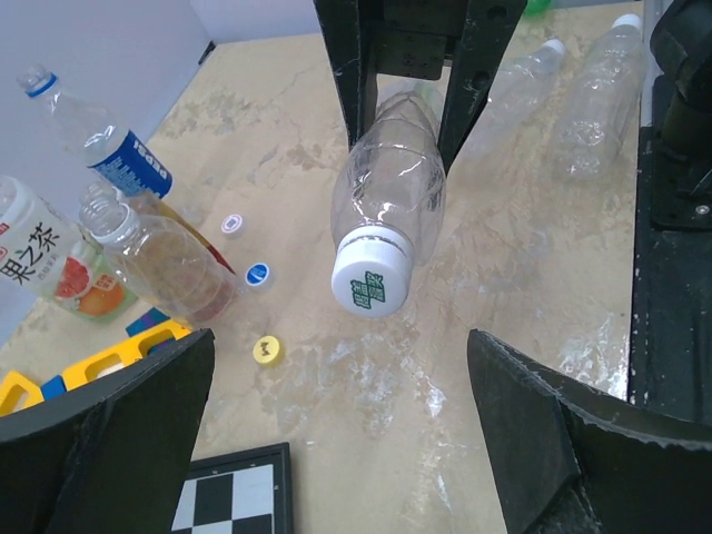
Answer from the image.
Query: Suppose a lens blur is added that grows stronger with distance from the camera. Which of the yellow cap located at x=268, y=353 or the white cap located at x=374, y=261 would be more blurred?
Result: the yellow cap
Query: Sorting the bottle located at x=604, y=91 and the white cap located at x=374, y=261 by pixel x in descending order, which comes first, the bottle located at x=604, y=91 or the white cap located at x=374, y=261?
Result: the bottle
Query: With a horizontal ruler's zero at the left edge of the photo, which has the larger reading, the bottle located at x=604, y=91 or the yellow cap located at x=268, y=353?
Result: the bottle
Query: With a dark bar growing down from the image's top, would the yellow cap located at x=268, y=353 stay uncovered longer than the bottle located at x=604, y=91?
Result: yes
Query: Suppose a depth sensor's output is colored so far things are bright and near things are dark. Which of the white cap located at x=374, y=261 or the bottle located at x=604, y=91 shows up darker?
Result: the white cap
